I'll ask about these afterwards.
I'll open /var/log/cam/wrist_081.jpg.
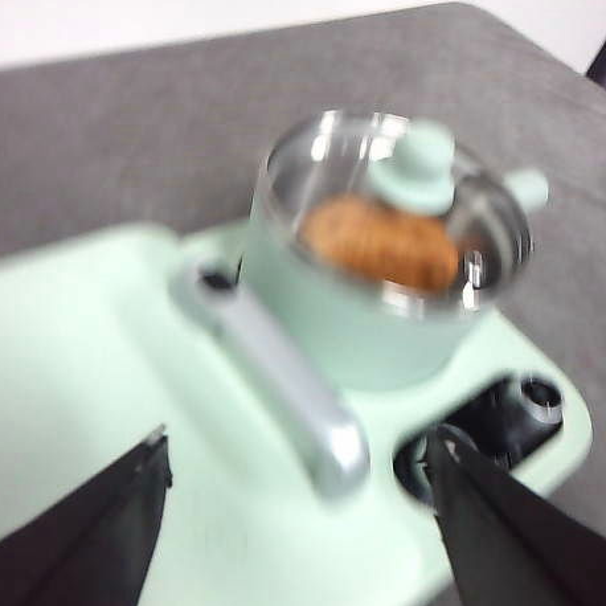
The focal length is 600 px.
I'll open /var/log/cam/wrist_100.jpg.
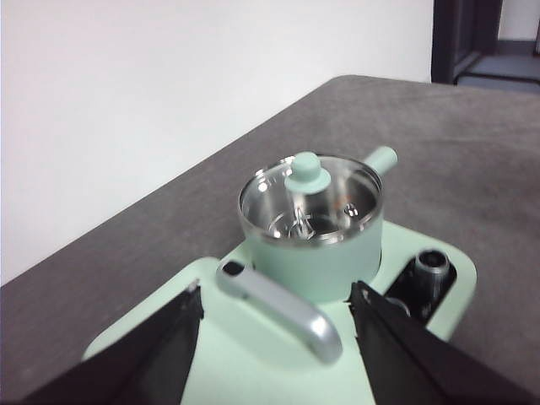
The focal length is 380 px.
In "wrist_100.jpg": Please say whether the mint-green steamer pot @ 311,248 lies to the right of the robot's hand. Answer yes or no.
Yes.
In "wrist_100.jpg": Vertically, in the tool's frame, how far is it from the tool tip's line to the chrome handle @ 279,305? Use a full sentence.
In the wrist camera image, the vertical offset of the chrome handle @ 279,305 from the gripper's pointing line is 0.126 metres down.
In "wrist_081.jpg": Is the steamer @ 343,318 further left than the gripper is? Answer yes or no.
No.
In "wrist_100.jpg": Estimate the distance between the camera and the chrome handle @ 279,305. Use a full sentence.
Along the camera's viewing axis, the chrome handle @ 279,305 is 0.329 metres out.
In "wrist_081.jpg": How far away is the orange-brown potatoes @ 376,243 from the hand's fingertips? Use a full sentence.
From the fingertips, the distance to the orange-brown potatoes @ 376,243 comes to 0.210 metres.
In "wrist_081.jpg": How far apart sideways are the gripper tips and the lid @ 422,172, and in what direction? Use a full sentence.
For the fingers to line up with the lid @ 422,172, the hand should shift 0.062 metres right.
